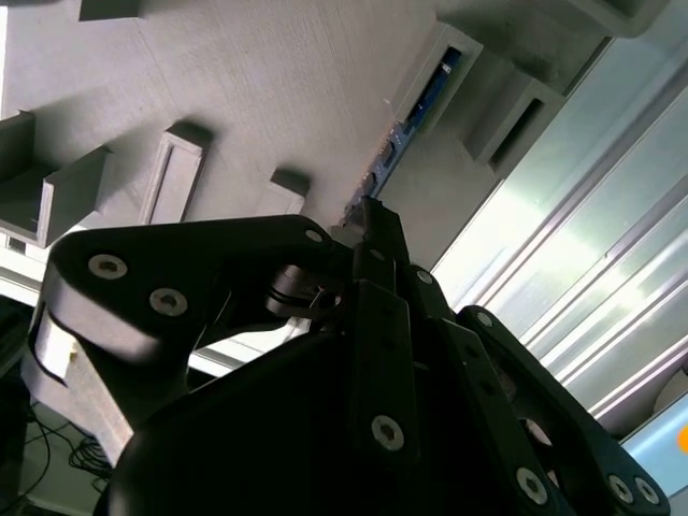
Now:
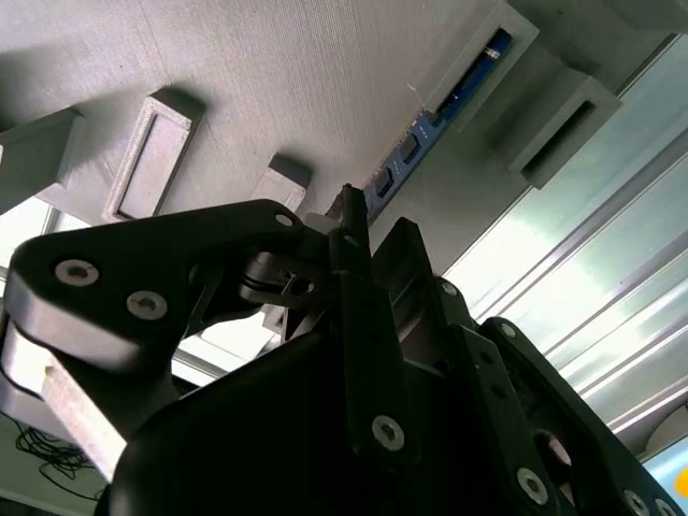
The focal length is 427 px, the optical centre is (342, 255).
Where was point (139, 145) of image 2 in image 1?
[160, 173]
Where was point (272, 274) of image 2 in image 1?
moved
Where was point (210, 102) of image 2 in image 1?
[216, 131]
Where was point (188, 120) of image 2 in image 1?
[199, 148]
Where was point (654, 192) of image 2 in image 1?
[620, 171]
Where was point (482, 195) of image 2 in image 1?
[461, 187]
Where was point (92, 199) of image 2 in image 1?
[125, 222]
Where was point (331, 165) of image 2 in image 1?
[324, 174]
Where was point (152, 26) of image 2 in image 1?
[163, 73]
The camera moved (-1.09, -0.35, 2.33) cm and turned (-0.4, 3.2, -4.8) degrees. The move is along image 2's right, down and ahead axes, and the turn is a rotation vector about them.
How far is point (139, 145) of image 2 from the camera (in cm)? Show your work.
Match in image 1: (160, 173)
Lens distortion: small
Corrected for the turn = (160, 173) rotated by (0.4, -3.2, 4.8) degrees = (139, 151)
Shift in y = 151 − 145 = 6 px, too small to triangulate
Estimated depth ≈ 15.5 cm
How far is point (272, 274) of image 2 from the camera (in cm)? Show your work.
Match in image 1: it moved, so can't triangulate
Estimated depth ≈ 10.6 cm
